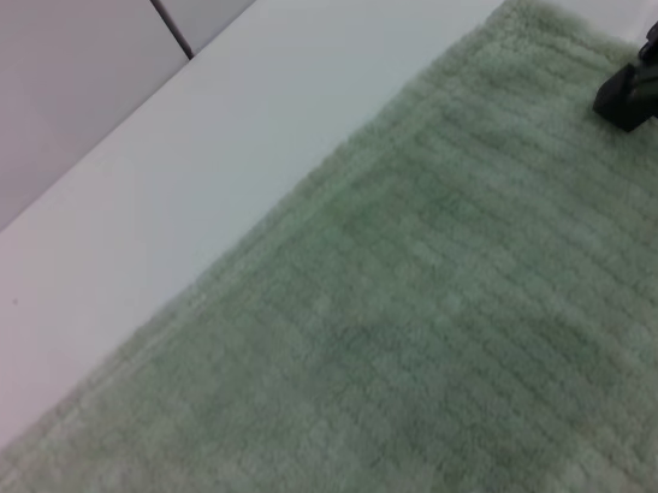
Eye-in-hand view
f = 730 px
Operator: For this image, determine the depth of the surface at (134, 170). Measure in mm. Return JSON.
Robot: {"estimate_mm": 370}
Operator: Guess how far the surface at (164, 363) is from the lens. Measure in mm. Return JSON.
Robot: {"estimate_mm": 313}
Operator: If you measured straight from the surface at (636, 232) to the surface at (164, 363) with a ruler, what would you get in mm? Return JSON.
Robot: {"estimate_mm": 198}
Operator: Estimate the distance from the camera to the surface at (90, 300). Measure in mm. Return JSON.
Robot: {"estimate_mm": 341}
Operator: What's the distance to the surface at (304, 262) from the camera position in mm? Return JSON.
Robot: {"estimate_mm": 317}
Operator: Which is at a greater distance from the camera, the surface at (147, 199) or the surface at (636, 232)? Return JSON.
Robot: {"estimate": "surface at (147, 199)"}
Operator: How far do you reckon the surface at (147, 199) is from the surface at (90, 440) in mm? Return JSON.
Robot: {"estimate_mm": 116}
